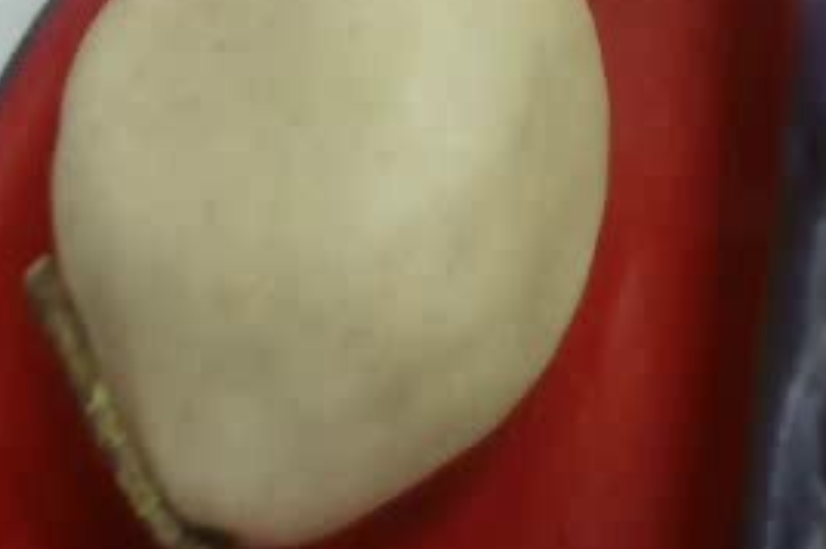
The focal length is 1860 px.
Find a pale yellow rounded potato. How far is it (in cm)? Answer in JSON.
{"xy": [318, 208], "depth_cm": 22.2}
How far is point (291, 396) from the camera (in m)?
0.23
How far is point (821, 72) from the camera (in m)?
0.25
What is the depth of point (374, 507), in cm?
25.0
